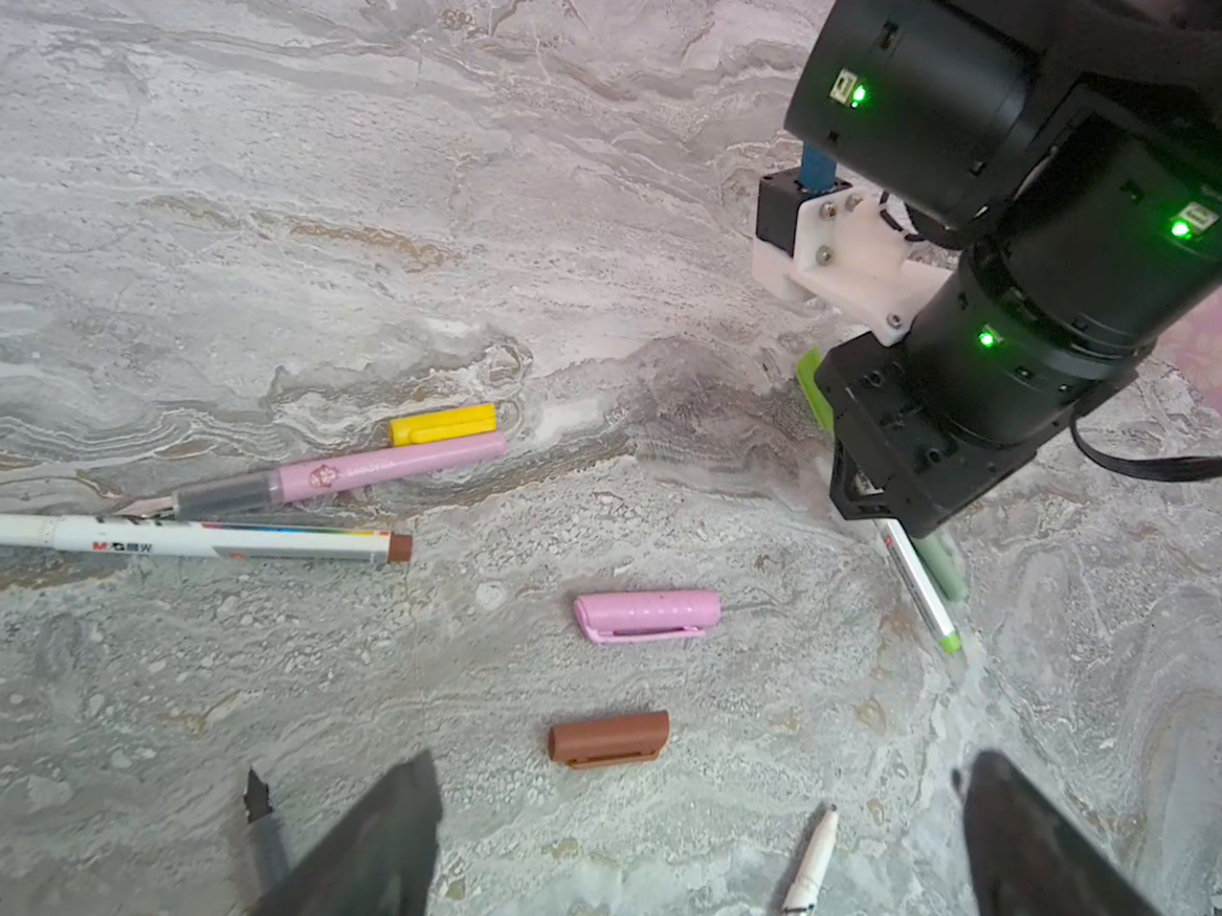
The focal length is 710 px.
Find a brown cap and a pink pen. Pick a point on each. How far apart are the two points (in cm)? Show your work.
Brown cap: at (629, 738), depth ~ 24.7 cm
Pink pen: at (260, 490), depth ~ 24.1 cm
Offset across the image ~ 15.0 cm
Depth offset = 24.7 - 24.1 = 0.6 cm
Total distance = sqrt(offset across the image**2 + depth offset**2) = sqrt(15.0**2 + 0.6**2) = 15.0 cm
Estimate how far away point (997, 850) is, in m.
0.085
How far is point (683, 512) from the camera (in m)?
0.316
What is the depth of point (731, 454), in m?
0.344
